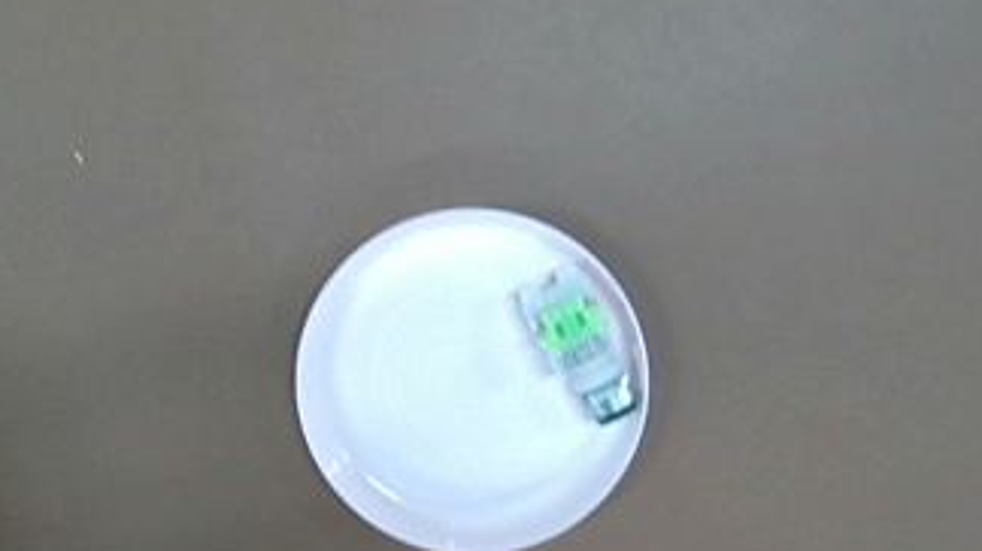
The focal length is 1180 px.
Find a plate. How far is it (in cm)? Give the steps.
Location: (447, 434)
Opposite edges: (298, 382), (650, 382)
Apparent size = 650 - 298 = 352 px
True size: about 18.4 cm
Depth = focal length * true size / apparent size = 1180 * 18.4 / 352 = 61.7 cm
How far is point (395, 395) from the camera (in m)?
0.63
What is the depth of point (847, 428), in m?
0.64
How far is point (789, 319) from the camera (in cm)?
63.2
